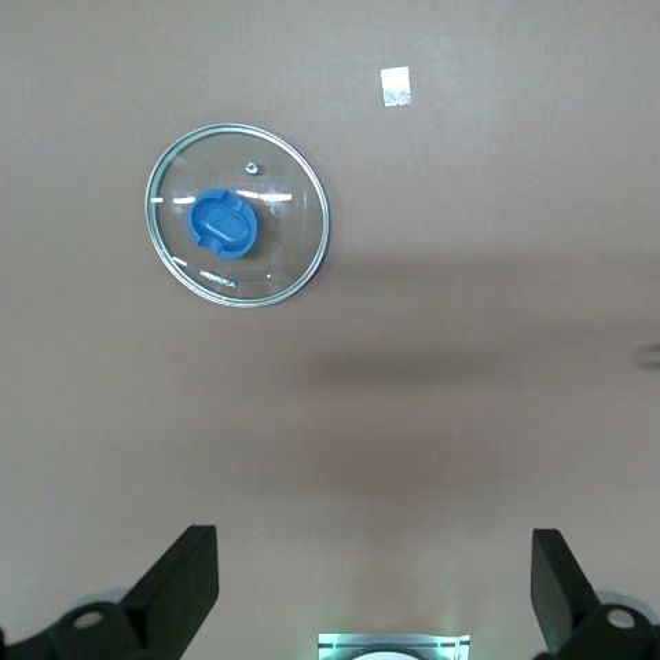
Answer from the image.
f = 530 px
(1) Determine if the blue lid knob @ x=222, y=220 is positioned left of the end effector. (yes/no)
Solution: Yes
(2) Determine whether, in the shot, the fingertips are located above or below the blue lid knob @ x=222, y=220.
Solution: In the shot, the fingertips are below the blue lid knob @ x=222, y=220.
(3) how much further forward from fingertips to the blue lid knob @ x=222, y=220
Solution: Something like 32.1 centimetres.
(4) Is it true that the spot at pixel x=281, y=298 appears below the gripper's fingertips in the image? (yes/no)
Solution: No.
